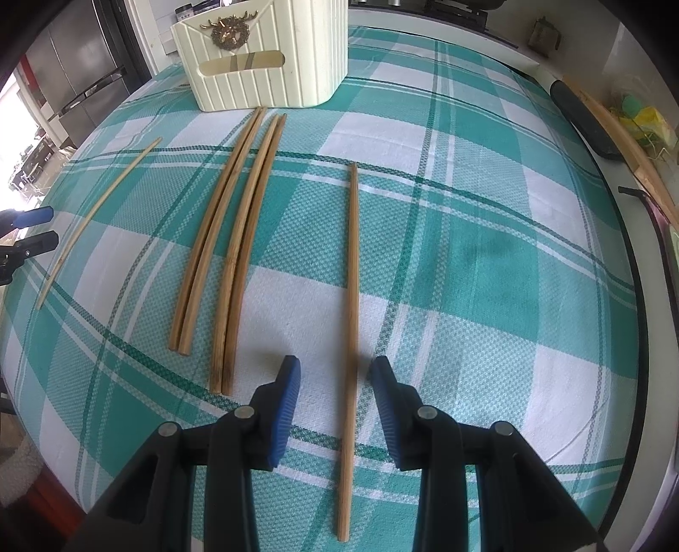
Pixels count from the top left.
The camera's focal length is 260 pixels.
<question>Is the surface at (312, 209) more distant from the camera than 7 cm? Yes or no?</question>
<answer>yes</answer>
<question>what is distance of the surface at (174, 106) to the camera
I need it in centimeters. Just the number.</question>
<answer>23.6</answer>
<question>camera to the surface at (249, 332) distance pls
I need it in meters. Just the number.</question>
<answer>0.132</answer>
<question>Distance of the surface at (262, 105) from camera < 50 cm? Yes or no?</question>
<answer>yes</answer>
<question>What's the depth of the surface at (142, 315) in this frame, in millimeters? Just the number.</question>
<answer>135</answer>
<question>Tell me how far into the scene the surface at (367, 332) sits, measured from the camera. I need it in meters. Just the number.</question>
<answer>0.131</answer>
